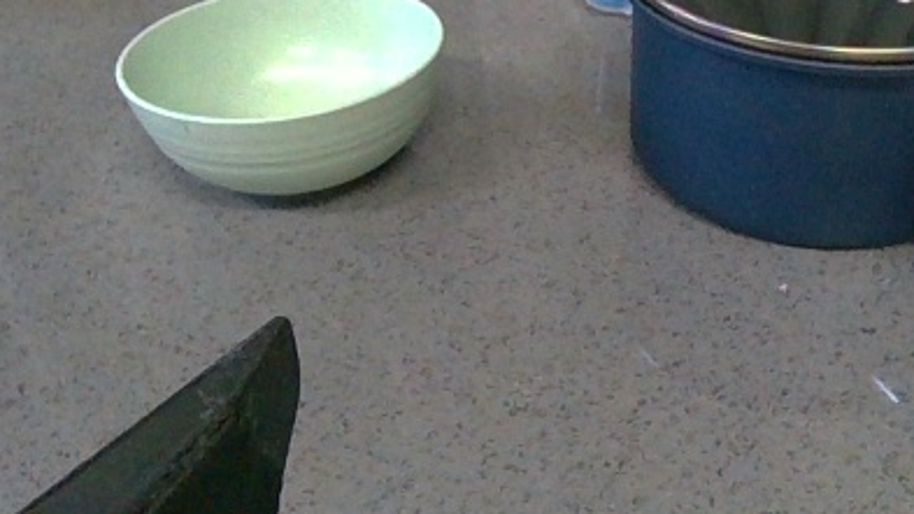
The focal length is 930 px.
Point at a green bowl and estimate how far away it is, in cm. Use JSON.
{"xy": [275, 89], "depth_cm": 43.8}
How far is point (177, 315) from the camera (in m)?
0.32
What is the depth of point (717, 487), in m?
0.26
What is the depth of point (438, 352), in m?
0.31
